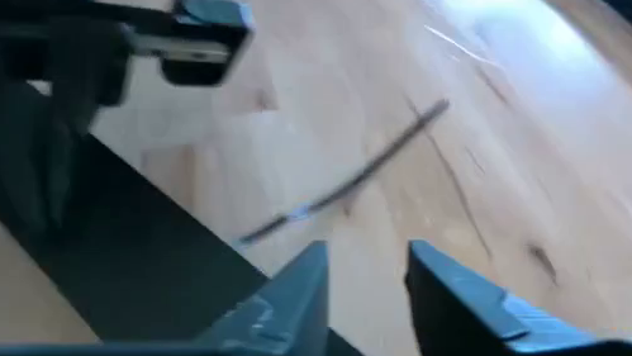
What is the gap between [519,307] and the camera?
0.219 feet

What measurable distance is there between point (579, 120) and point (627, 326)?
14.4 centimetres

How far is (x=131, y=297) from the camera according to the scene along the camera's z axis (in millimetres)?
189

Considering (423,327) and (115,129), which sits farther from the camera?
(115,129)

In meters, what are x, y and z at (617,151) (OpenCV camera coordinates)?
(0.195, -0.017, 0.256)

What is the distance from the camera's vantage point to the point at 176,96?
28.1 centimetres

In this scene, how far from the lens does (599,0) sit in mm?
375

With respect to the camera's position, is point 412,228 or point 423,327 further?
point 412,228

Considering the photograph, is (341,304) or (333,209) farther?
(333,209)

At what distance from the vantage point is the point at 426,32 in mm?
336

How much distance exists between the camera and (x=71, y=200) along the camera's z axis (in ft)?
0.605

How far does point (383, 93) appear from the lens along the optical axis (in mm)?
287

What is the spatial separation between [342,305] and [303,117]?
12.9cm

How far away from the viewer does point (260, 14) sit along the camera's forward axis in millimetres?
347

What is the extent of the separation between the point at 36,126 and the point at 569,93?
32.4 cm

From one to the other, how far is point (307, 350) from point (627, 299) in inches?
7.99

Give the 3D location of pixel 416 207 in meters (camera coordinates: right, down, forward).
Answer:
(0.056, 0.016, 0.227)

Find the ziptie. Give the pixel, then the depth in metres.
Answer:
[346,190], 0.233 metres
